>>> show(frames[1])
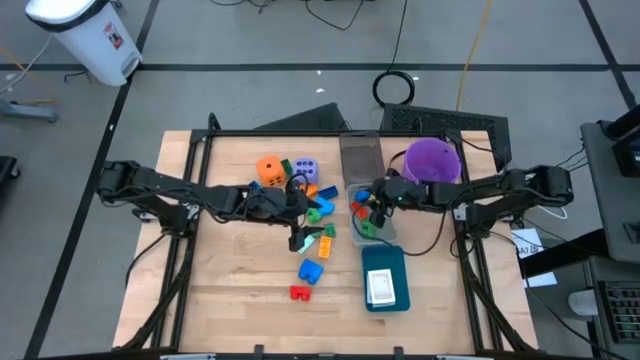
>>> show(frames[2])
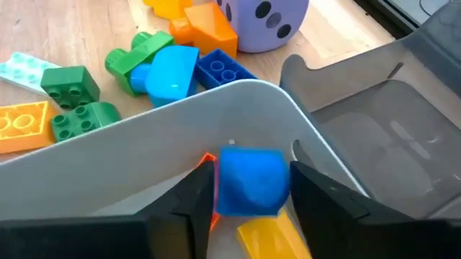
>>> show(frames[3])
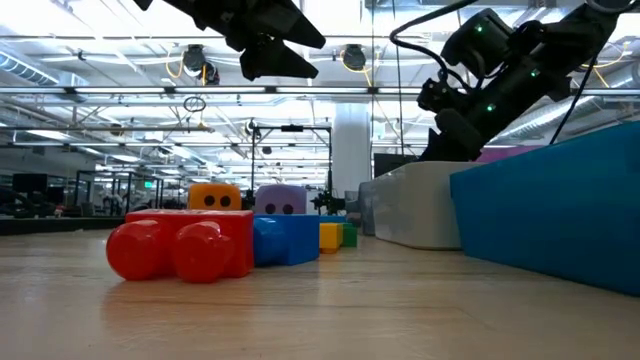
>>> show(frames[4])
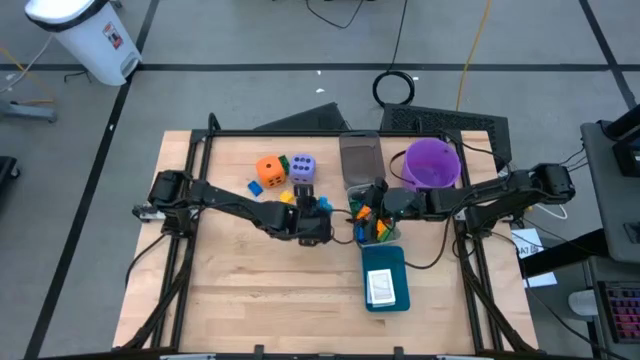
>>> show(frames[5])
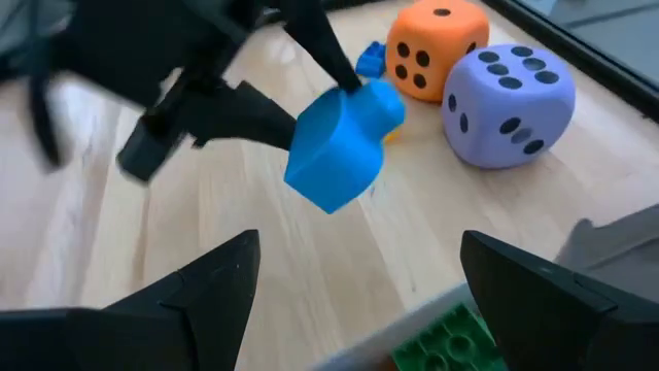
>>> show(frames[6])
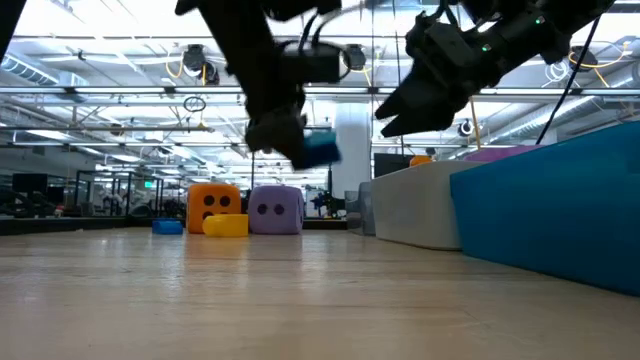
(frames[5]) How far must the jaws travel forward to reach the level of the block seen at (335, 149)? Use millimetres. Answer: 55 millimetres
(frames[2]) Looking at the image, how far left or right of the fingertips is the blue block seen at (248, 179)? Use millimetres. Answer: left: 4 millimetres
